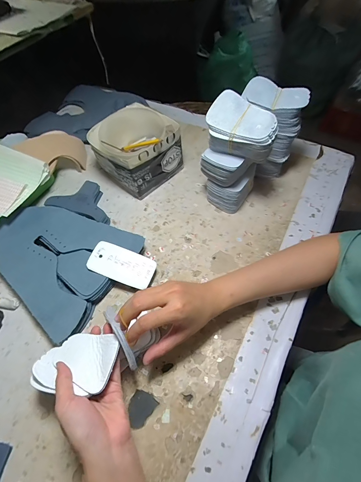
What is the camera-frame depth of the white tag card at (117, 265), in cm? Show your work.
Edges: (91, 253), (152, 278)
Physical size parallel to the image plane ≈ 10.7 cm
Apparent size = √((152 - 91)² + (278 - 253)²) = 66 px
Focal length ≈ 260 px
Distance = focal length × physical size / apparent size = 260 × 10.7 / 66 = 42.2 cm
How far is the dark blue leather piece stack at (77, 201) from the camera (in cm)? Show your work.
Edges: (44, 202), (110, 222)
Physical size parallel to the image plane ≈ 13.7 cm
Apparent size = √((110 - 44)² + (222 - 202)²) = 69 px
Distance = focal length × physical size / apparent size = 260 × 13.7 / 69 = 51.6 cm
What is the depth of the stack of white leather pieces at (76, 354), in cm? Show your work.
Edges: (32, 365), (114, 365)
Physical size parallel to the image plane ≈ 9.7 cm
Apparent size = 114 - 32 = 82 px
Distance = focal length × physical size / apparent size = 260 × 9.7 / 82 = 30.8 cm
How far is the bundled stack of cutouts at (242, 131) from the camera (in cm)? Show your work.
Edges: (206, 113), (271, 145)
Physical size parallel to the image plane ≈ 11.3 cm
Apparent size = √((271 - 206)² + (145 - 113)²) = 72 px
Distance = focal length × physical size / apparent size = 260 × 11.3 / 72 = 40.8 cm
